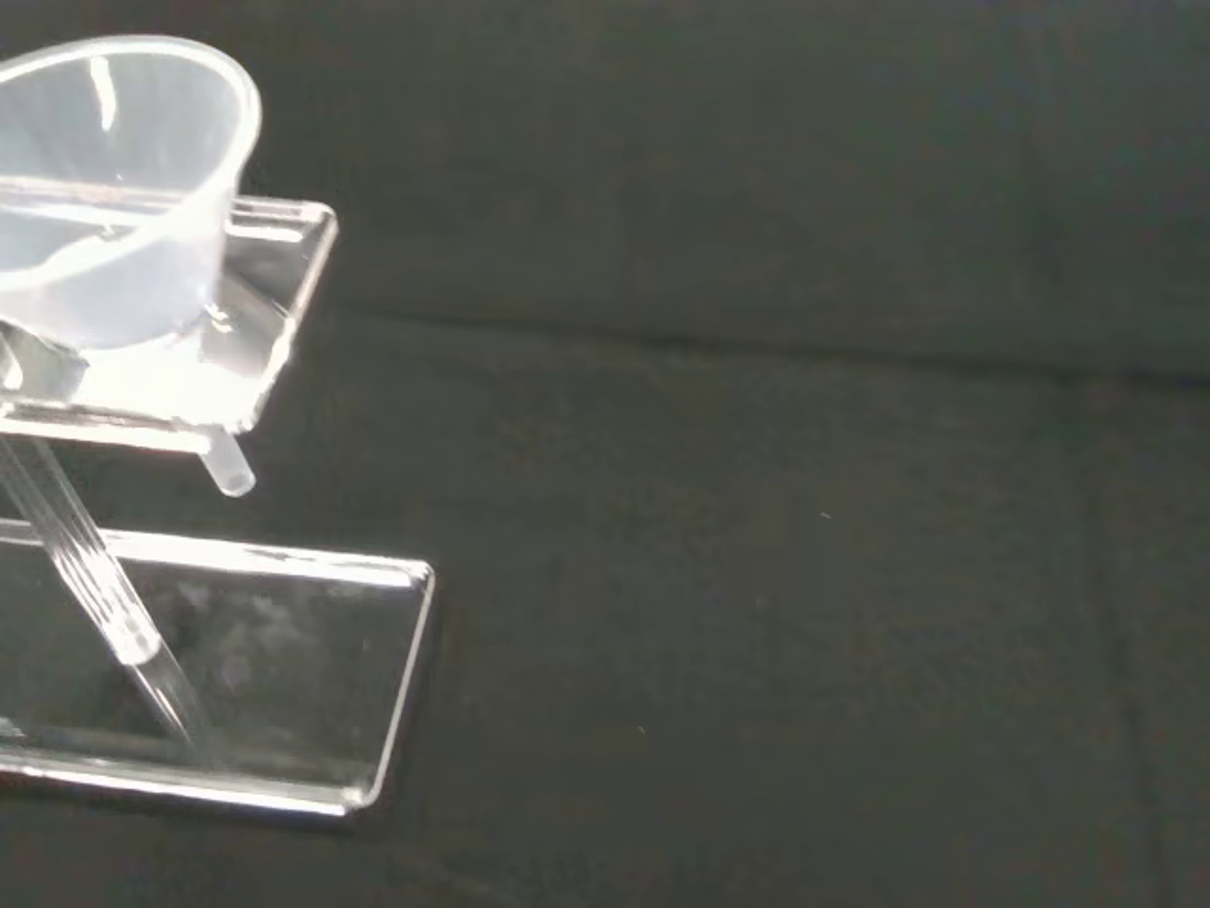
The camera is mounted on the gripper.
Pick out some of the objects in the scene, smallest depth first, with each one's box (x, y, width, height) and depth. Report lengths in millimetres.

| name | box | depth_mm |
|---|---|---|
| clear plastic funnel | [0, 36, 261, 316] | 284 |
| clear acrylic stand | [0, 199, 433, 616] | 422 |

